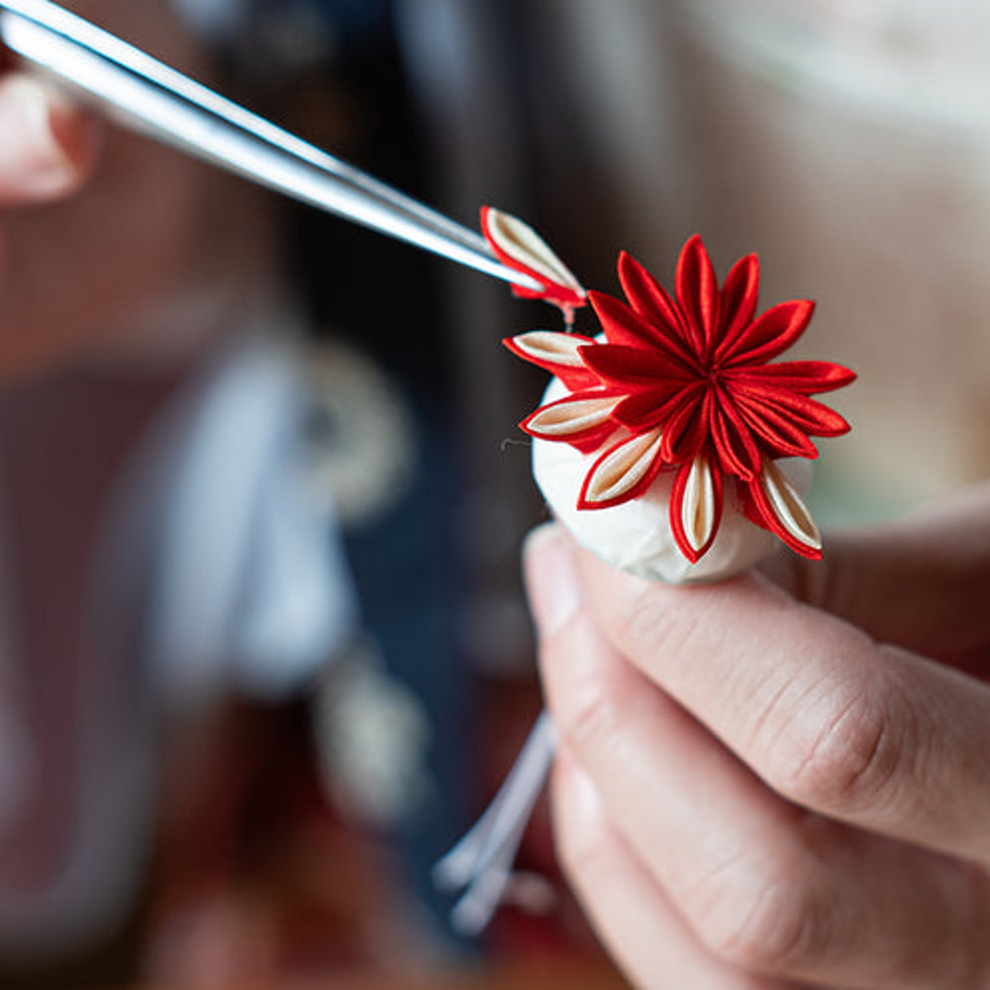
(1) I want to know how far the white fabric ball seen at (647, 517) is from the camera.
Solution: Roughly 0.205 meters
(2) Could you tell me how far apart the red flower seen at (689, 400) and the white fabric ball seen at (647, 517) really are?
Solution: Roughly 0.015 meters
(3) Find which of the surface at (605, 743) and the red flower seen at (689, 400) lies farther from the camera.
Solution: The surface at (605, 743)
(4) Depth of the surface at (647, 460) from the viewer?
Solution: Roughly 0.200 meters
